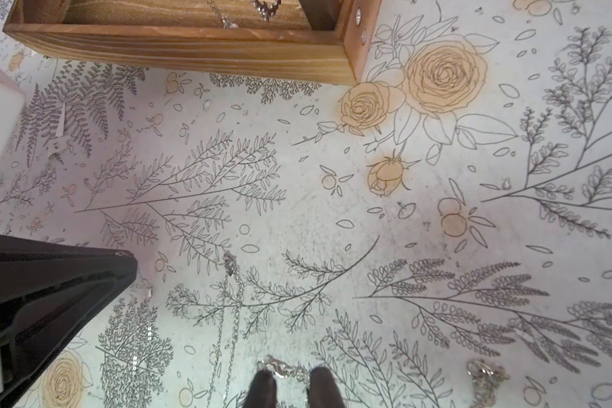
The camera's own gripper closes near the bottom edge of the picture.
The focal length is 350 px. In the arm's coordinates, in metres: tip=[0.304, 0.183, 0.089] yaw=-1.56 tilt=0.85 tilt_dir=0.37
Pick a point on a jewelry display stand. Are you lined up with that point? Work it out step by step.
Jewelry display stand: pixel (110, 3)
Going straight down, the gripper lands at: (345, 365)
Gap right in the image ≈ -0.186 m
Gap up in the image ≈ 0.249 m
Image right, in the arm's axes = (cos(yaw), sin(yaw)) = (cos(-1.56), sin(-1.56)) = (0.011, -1.000)
Image up, in the arm's axes = (-sin(yaw), cos(yaw)) = (1.000, 0.011)
Move = gap right × image right + gap up × image up = -0.186 × (0.011, -1.000) + 0.249 × (1.000, 0.011) = (0.247, 0.189) m
Target = tip + move = (0.304, 0.183) + (0.247, 0.189) = (0.551, 0.372) m
Distance to move = √(0.247² + 0.189²) = 0.311 m
Lined up (within 0.02 m)? 0.311 ≥ 0.02, so no
